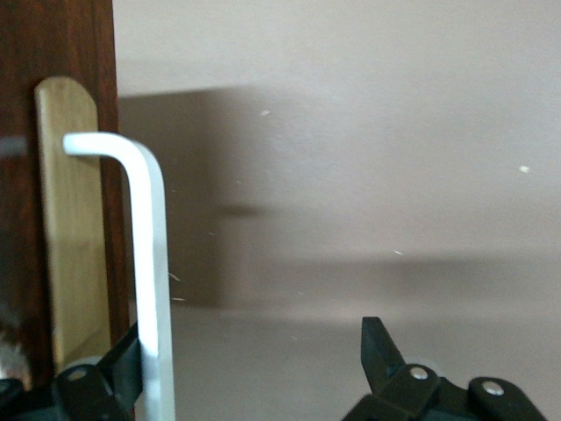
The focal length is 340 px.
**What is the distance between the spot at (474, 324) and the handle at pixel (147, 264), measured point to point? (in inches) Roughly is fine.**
Around 9 in, point to point.

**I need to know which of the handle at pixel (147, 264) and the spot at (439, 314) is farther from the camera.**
That's the spot at (439, 314).

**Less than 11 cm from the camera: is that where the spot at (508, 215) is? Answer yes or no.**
no

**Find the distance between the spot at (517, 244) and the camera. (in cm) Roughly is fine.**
23 cm from the camera.

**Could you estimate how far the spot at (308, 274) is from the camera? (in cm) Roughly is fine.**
The spot at (308, 274) sits about 26 cm away.

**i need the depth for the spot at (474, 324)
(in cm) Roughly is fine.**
Close to 24 cm.

